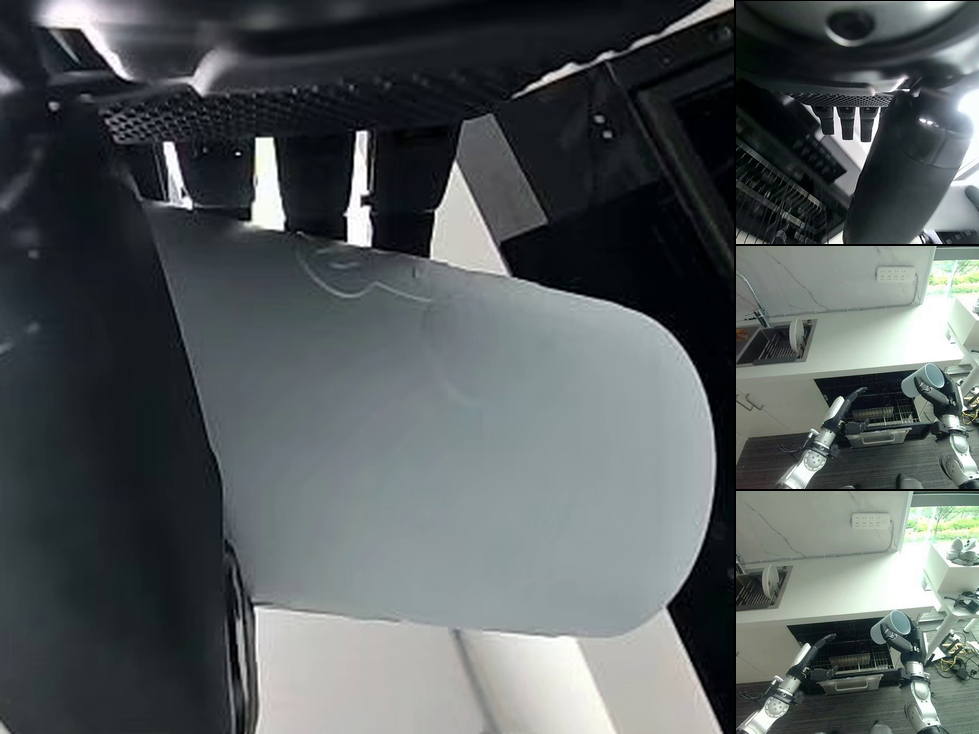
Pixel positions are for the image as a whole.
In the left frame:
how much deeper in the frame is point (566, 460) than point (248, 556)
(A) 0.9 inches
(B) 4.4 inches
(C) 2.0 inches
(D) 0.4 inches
(A)
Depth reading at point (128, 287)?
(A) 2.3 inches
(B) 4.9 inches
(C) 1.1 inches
(A)
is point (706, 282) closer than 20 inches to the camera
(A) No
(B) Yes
(B)
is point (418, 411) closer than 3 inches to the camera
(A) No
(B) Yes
(A)
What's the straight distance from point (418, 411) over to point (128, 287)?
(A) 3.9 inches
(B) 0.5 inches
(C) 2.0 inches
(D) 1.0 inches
(C)
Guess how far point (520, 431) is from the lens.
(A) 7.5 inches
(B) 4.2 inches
(B)
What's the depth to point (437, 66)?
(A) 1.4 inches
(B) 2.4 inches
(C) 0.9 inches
(B)
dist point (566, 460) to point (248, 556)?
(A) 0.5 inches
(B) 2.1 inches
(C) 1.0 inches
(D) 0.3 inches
(B)
